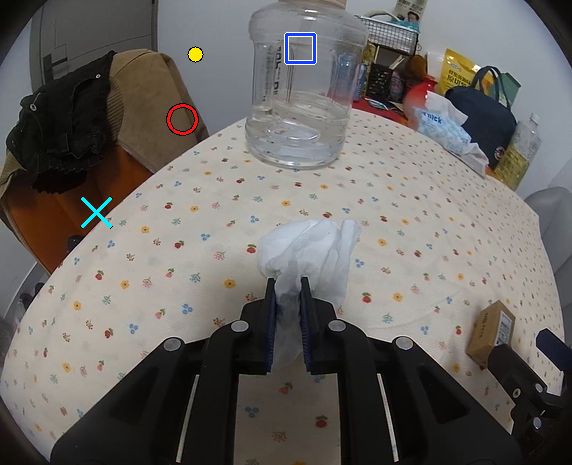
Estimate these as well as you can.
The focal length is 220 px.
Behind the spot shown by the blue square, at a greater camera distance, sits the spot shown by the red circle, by 18.0 cm.
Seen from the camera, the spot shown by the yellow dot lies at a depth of 85.2 cm.
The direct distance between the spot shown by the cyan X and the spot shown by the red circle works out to 29.1 cm.
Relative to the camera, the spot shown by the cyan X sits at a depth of 35.8 cm.
